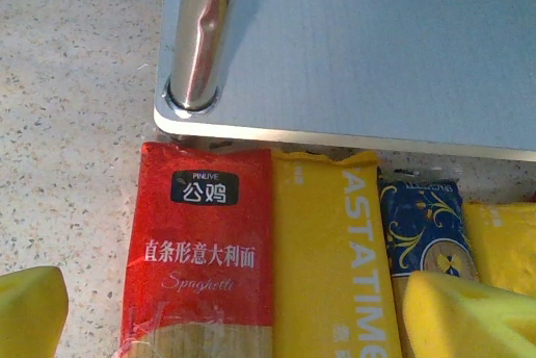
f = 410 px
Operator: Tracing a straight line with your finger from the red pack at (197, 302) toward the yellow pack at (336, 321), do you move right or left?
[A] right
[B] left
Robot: A
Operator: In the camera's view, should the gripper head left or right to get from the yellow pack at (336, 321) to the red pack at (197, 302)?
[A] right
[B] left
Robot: B
